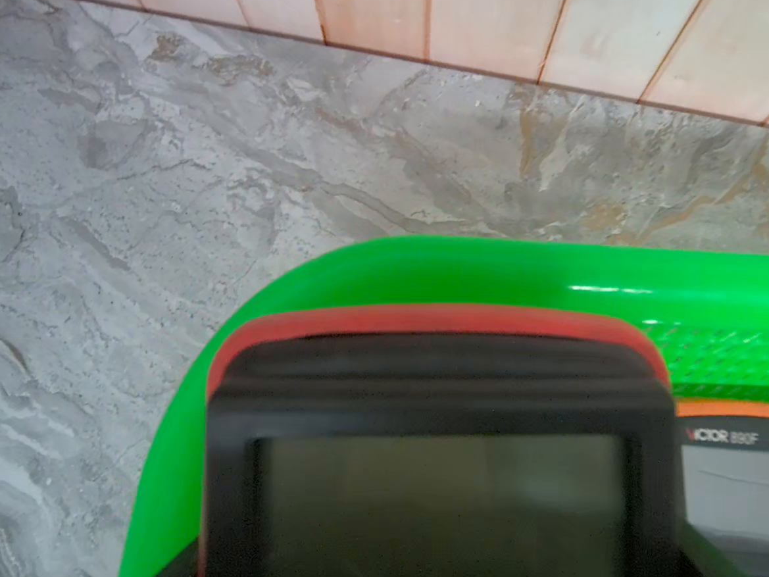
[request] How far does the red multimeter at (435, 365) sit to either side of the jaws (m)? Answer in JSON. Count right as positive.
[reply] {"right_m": -0.001}
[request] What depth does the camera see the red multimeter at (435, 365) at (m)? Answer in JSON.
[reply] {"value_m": 0.066}
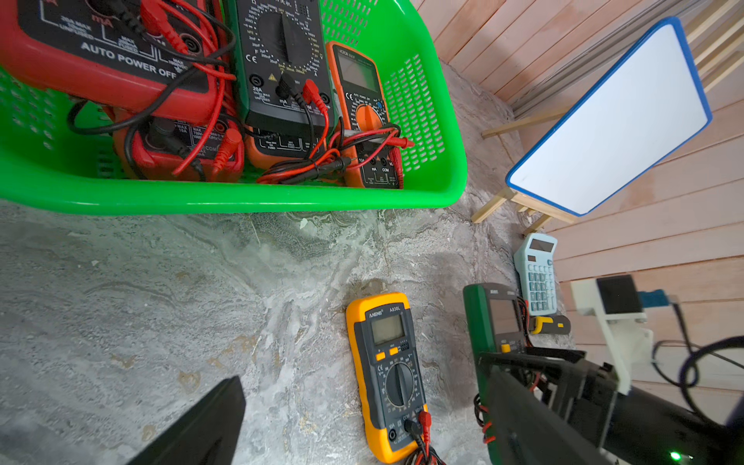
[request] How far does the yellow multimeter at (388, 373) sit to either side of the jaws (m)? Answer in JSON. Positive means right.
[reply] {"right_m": 0.022}
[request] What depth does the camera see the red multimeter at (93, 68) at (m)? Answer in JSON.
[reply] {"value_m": 0.120}
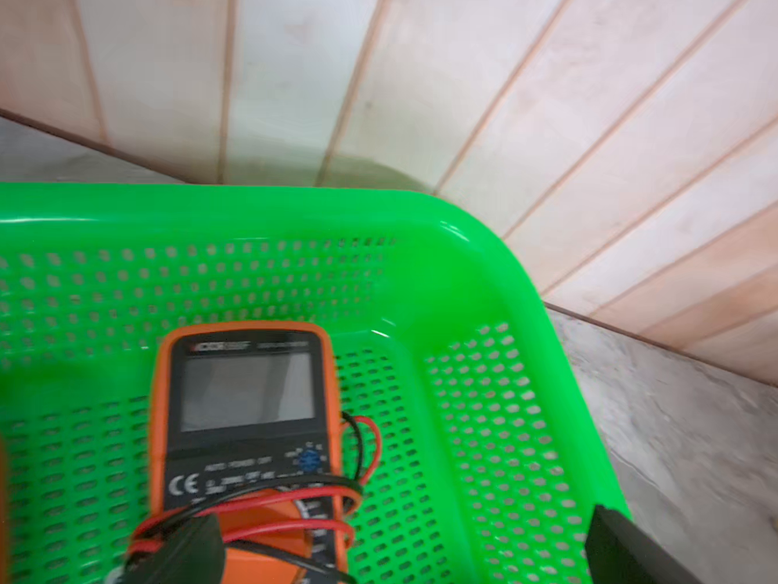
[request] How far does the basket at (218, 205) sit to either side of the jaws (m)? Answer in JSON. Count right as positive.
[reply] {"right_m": -0.073}
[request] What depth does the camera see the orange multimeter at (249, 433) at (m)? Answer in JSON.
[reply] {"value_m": 0.171}
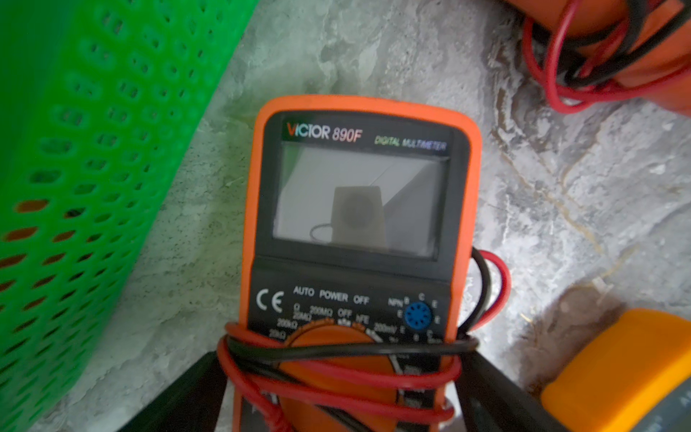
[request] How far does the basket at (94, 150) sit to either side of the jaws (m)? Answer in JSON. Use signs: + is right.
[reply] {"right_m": -0.075}
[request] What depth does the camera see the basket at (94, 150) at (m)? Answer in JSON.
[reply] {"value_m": 0.074}
